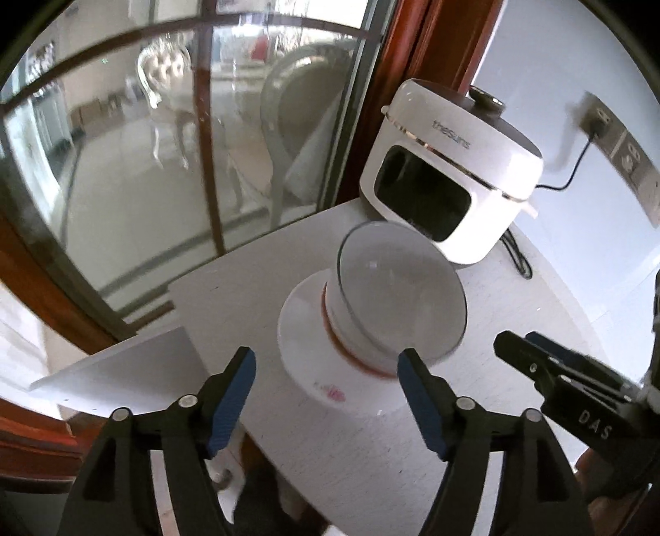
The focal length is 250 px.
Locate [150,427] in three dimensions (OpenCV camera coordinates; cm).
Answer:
(-6.0, 5.0, 6.0)

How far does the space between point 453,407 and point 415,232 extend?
157 millimetres

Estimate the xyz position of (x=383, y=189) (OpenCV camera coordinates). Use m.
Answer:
(0.070, -0.115, 0.298)

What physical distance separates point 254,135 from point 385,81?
0.26m

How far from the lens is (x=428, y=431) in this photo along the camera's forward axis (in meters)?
0.07

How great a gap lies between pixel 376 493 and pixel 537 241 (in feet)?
1.87

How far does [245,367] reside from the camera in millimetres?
98

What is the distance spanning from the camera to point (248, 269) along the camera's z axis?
287mm

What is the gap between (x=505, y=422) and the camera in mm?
61

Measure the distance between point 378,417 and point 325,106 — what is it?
1.683 ft

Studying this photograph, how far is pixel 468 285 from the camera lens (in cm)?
35.2

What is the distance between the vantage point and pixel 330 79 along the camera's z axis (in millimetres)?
358

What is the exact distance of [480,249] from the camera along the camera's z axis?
11.88 inches

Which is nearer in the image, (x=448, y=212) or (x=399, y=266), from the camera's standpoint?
(x=399, y=266)

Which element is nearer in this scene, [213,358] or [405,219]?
[213,358]

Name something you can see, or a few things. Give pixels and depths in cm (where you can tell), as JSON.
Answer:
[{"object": "glass bowl", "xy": [402, 289]}, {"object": "plate", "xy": [305, 351], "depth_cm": 21.7}]

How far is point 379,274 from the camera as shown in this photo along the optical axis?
18.8 cm

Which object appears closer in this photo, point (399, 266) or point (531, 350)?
point (531, 350)
